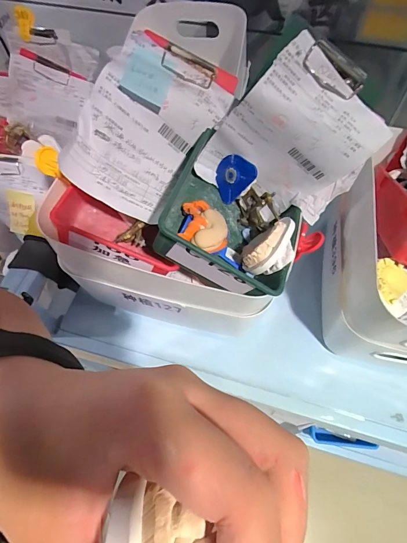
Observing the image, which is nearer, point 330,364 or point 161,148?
point 161,148

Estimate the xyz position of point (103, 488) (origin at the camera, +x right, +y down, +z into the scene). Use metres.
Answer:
(-0.029, 0.063, 0.097)

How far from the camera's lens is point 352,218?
448mm

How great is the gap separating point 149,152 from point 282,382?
1.198ft

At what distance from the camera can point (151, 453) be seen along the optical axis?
88 millimetres

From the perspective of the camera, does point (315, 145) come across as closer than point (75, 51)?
Yes

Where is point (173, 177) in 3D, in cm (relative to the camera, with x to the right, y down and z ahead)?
(-3.9, -12.3, 43.9)

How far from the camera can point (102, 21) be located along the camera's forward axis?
0.721 metres

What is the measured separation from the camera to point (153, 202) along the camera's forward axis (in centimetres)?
41.6

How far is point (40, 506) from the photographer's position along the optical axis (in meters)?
0.102

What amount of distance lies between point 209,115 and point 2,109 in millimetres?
503

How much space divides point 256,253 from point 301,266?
0.257 meters

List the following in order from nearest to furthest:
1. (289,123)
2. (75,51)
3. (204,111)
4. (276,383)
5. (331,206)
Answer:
(289,123), (204,111), (276,383), (331,206), (75,51)

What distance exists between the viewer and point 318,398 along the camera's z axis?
476 mm

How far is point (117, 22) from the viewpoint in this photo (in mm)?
717

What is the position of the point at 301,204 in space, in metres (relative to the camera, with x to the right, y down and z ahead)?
(0.127, -0.087, 0.437)

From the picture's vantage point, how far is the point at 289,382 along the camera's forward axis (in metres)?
0.488

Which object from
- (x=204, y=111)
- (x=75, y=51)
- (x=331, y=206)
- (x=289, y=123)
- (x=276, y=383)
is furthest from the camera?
(x=75, y=51)

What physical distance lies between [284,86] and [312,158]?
8.4 centimetres

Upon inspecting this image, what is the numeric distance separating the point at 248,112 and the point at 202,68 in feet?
0.296

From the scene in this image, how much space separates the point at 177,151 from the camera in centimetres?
43.5

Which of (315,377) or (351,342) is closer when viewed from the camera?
(351,342)

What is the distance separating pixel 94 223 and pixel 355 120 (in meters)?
0.345
